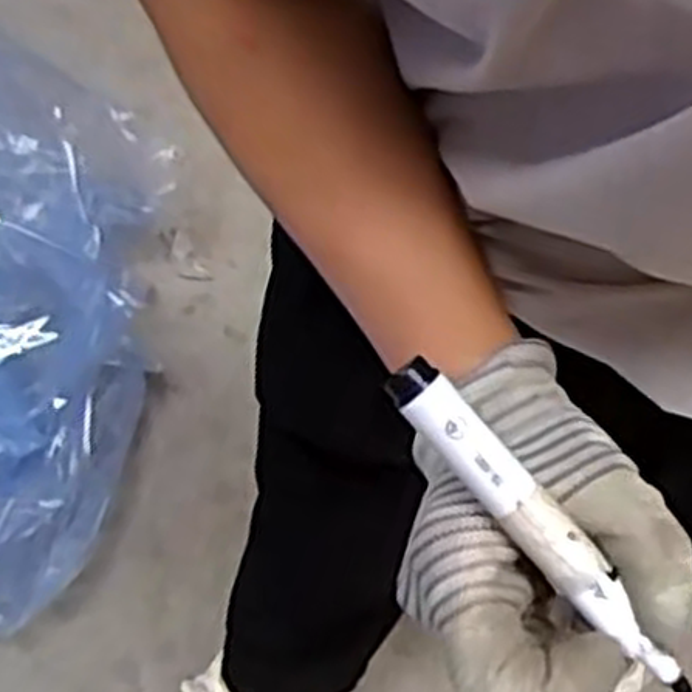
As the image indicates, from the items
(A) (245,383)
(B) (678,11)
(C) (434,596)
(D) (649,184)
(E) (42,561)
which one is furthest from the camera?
(A) (245,383)

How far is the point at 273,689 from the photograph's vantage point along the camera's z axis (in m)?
1.091

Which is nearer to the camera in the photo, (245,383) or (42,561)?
(42,561)

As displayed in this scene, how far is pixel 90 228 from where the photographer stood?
4.184 feet

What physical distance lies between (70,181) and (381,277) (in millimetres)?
984

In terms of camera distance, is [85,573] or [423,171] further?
[85,573]

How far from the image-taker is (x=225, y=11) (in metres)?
0.374

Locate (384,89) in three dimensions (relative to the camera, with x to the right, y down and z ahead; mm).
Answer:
(14, -93, 394)

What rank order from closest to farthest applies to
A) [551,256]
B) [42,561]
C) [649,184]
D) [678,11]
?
[678,11] < [649,184] < [551,256] < [42,561]

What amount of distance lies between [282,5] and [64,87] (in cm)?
91.2

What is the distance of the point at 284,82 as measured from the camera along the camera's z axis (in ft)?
1.226

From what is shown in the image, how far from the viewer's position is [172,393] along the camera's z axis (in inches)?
53.25

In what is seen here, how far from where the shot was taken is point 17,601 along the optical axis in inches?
45.84

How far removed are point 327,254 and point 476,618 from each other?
14.6cm

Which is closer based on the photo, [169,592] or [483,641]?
[483,641]

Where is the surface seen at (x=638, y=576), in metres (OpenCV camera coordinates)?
(0.082, 0.065, 0.307)

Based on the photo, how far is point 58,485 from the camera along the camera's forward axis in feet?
4.102

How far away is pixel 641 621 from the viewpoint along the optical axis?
1.014 ft

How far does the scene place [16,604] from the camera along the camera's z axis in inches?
45.77

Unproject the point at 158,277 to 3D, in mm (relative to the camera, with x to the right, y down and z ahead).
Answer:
(-237, -87, 1419)

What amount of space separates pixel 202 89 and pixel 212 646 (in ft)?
3.002

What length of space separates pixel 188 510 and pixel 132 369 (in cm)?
17.6

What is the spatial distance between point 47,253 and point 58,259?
13mm
